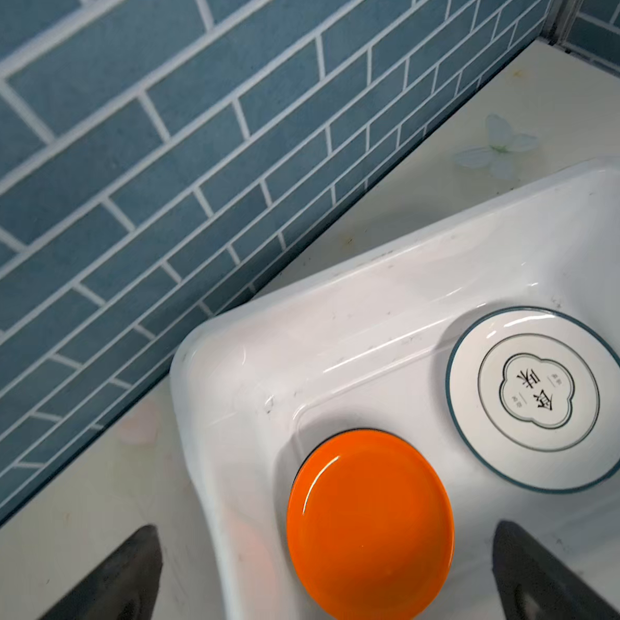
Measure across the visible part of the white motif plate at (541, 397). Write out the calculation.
Real span ≈ 17.8 cm
Edges: (488, 465), (595, 334)
Span in pixels = √((595 - 488)² + (465 - 334)²) = 169 px
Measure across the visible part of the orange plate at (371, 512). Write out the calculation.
Real span ≈ 15.1 cm
Edges: (286, 525), (452, 522)
Span in pixels = √((452 - 286)² + (525 - 522)²) = 166 px
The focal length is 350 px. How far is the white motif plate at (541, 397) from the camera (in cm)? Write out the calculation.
Depth = focal length × real span / span in pixels = 350 × 17.8 / 169 = 36.9 cm
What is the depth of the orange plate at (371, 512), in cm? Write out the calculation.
Depth = focal length × real span / span in pixels = 350 × 15.1 / 166 = 31.8 cm
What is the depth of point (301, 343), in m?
0.346
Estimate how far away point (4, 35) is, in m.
0.174
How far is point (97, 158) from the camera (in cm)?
24.0
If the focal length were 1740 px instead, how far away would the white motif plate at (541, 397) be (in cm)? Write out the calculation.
Depth = focal length × real span / span in pixels = 1740 × 17.8 / 169 = 183.3 cm
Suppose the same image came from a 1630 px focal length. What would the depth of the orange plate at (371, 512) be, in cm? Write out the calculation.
Depth = focal length × real span / span in pixels = 1630 × 15.1 / 166 = 148.3 cm
